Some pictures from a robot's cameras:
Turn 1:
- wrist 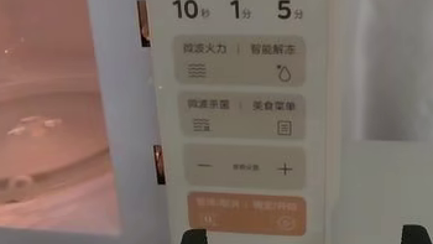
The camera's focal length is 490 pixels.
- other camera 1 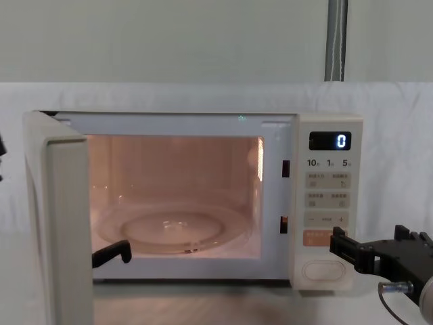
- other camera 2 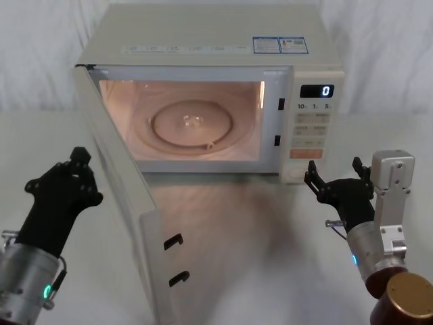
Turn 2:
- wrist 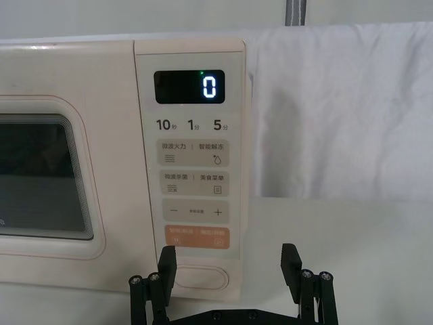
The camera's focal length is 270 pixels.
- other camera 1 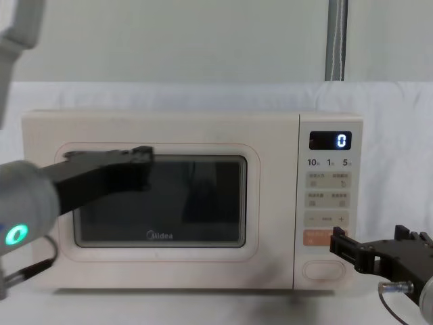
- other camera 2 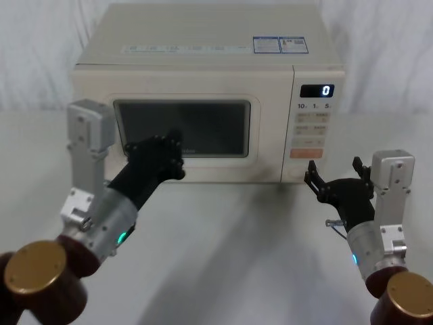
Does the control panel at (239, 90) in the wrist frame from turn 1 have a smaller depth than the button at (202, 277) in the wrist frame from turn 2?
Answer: Yes.
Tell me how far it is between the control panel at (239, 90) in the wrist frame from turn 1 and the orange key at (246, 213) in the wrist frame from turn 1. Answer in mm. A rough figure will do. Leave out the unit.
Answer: 65
